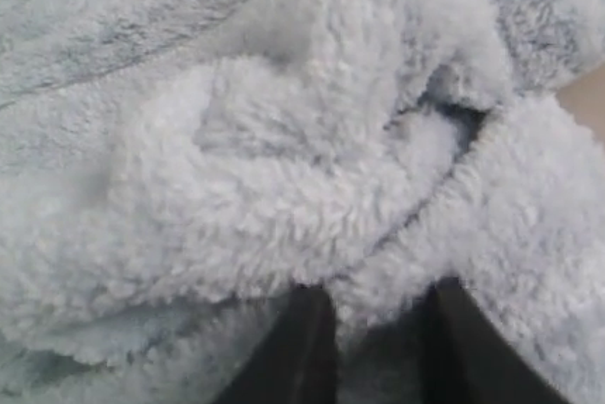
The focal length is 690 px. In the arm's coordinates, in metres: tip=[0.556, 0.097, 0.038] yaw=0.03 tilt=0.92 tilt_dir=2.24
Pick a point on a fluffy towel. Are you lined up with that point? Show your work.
Fluffy towel: at (310, 120)
Where the gripper would land if it went straight down: (373, 332)
Error right in the picture ≈ 0.006 m, ignoring height (the point only appears left of the landing spot because of the viewpoint)
Error up in the picture ≈ 0.030 m
Picture right, in the arm's axes = (cos(yaw), sin(yaw)) = (cos(0.03), sin(0.03)) = (1.000, 0.030)
Picture up, in the arm's axes = (-sin(yaw), cos(yaw)) = (-0.030, 1.000)
Move = error right × picture right + error up × picture up = 0.006 × (1.000, 0.030) + 0.030 × (-0.030, 1.000) = (0.005, 0.030) m
New position = tip + move = (0.556, 0.097) + (0.005, 0.030) = (0.561, 0.127) m
Length of the move = √(0.005² + 0.030²) = 0.030 m
Lined up (within 0.02 m)? 0.030 ≥ 0.02, so no
